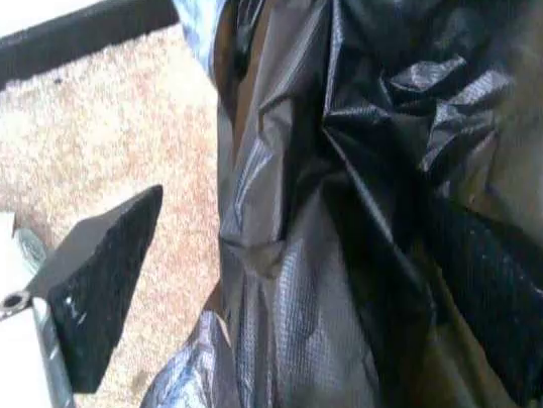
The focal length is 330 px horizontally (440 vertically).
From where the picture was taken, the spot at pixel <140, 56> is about 41.0 centimetres away.
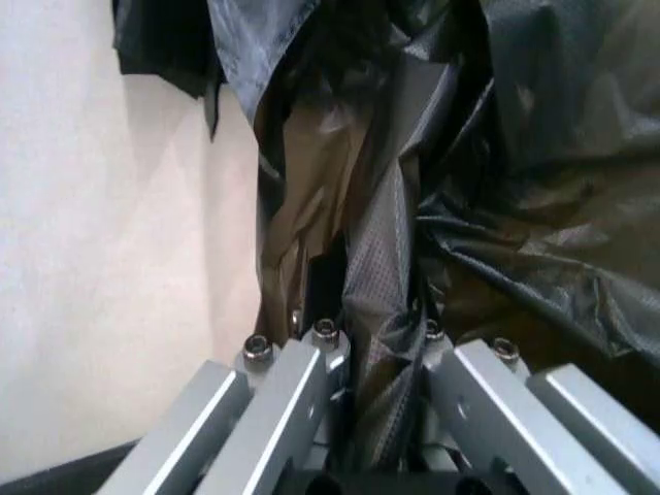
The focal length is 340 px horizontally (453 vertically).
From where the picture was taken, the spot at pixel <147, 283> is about 34.5 centimetres away.
